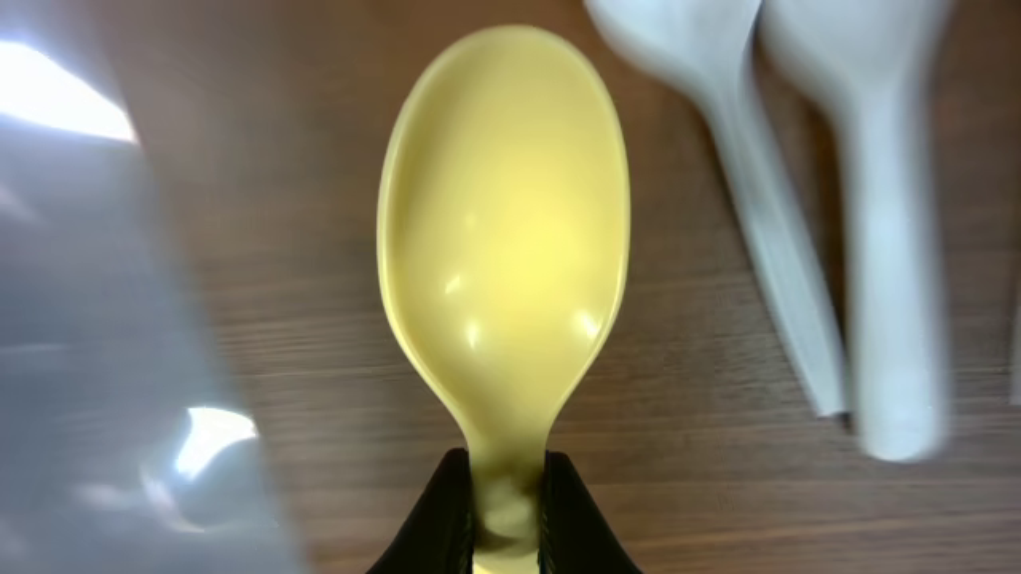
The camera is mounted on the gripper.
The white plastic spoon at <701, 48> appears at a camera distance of 4.3 in.
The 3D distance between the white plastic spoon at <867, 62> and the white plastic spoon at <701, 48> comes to 1.4 in.
